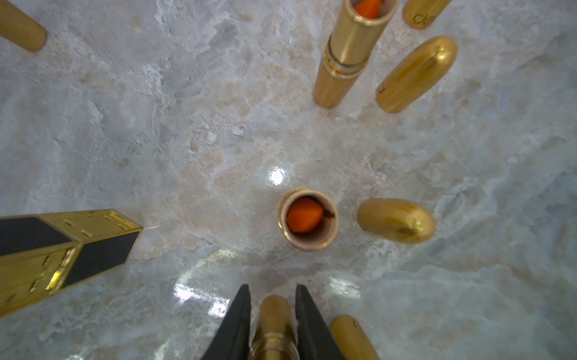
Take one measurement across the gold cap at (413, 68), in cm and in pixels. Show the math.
Physical span ≈ 1.8 cm
Edge pixels: (404, 58), (429, 88)
Span in the image = √((429 - 404)² + (88 - 58)²) = 39 px
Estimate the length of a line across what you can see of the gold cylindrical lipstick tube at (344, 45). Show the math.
Physical span ≈ 1.7 cm
Edge pixels: (329, 37), (368, 58)
Span in the image = √((368 - 329)² + (58 - 37)²) = 44 px
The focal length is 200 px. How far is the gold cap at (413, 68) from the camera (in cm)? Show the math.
Distance from the camera = focal length · physical span / span in the image = 200 · 1.8 / 39 = 9.2 cm
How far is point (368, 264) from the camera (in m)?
0.112
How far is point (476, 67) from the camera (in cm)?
11.9
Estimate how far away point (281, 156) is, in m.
0.118
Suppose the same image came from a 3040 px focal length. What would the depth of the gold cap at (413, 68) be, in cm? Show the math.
Distance from the camera = focal length · physical span / span in the image = 3040 · 1.8 / 39 = 140.3 cm
